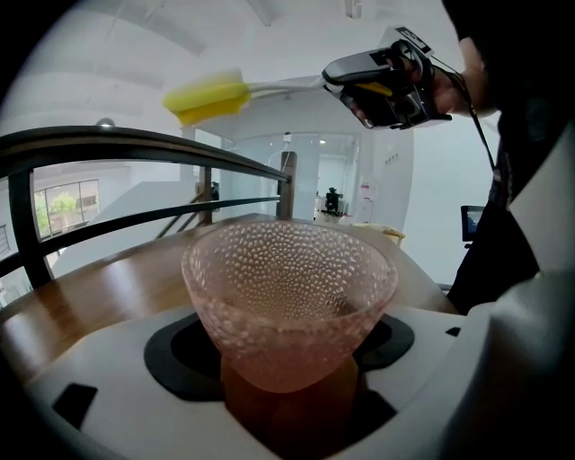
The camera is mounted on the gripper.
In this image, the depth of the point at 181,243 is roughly 1.0 ft.
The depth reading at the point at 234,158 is 1.9 ft.
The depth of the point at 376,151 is 7.2 ft.
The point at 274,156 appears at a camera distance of 11.0 ft.
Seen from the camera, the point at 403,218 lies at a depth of 4.0 ft.
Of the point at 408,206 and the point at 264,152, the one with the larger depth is the point at 264,152.
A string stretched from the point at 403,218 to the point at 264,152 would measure 11.7 ft.
